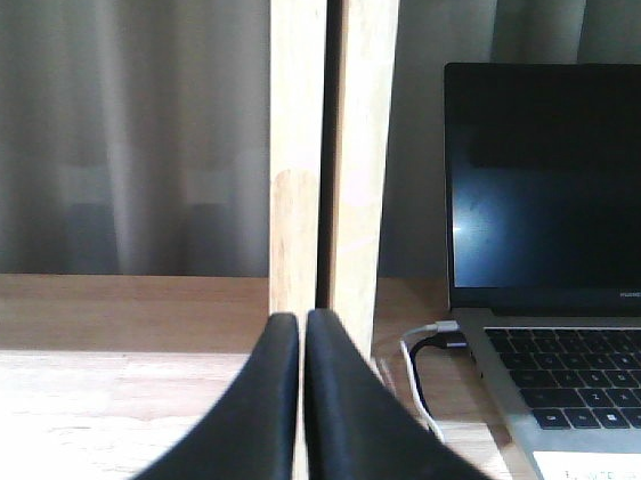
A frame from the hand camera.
| farther from viewpoint the point at [145, 255] vs the point at [358, 76] | The point at [145, 255] |
| straight-line distance the point at [446, 398] to the point at [358, 76] | 284 mm |
| estimated depth of the point at [242, 60] | 567 mm |
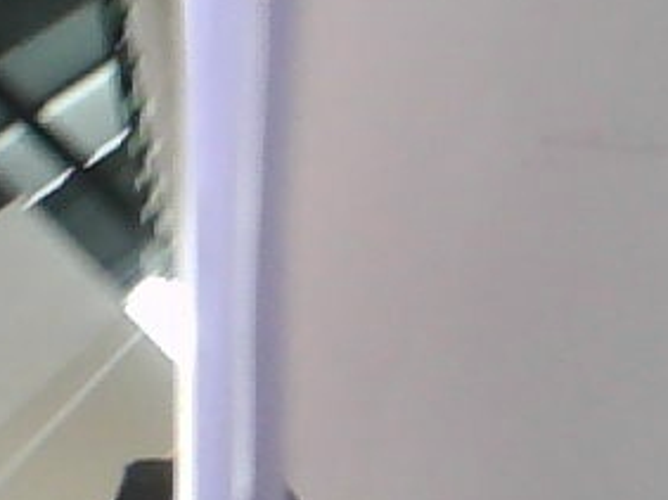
| farther from viewpoint the point at [477, 98] vs the point at [221, 283] | The point at [477, 98] |
| straight-line distance the point at [223, 278] to the point at [609, 138] | 312 mm |
| estimated depth of the point at [223, 278] | 85 mm |
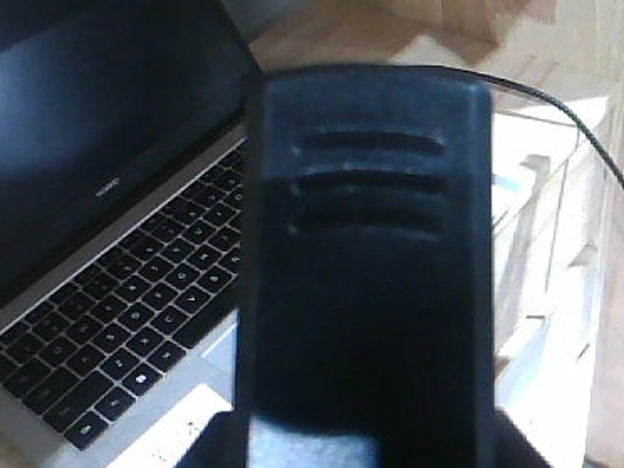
| farther from viewpoint the point at [135, 356] vs the point at [447, 140] | The point at [135, 356] |
| straight-line distance the point at [234, 101] to the point at [59, 193] | 154 mm |
| estimated depth of the point at [49, 140] | 569 mm |
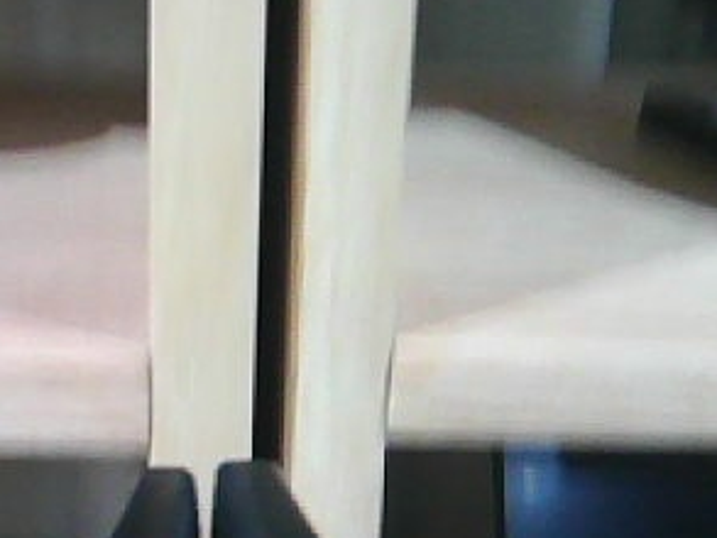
| farther from viewpoint the point at [23, 397] vs the point at [167, 30] | The point at [23, 397] |
| straight-line distance the point at [542, 287] to the point at [23, 397] | 110 mm |
| estimated depth of the point at [686, 240] | 301 mm |
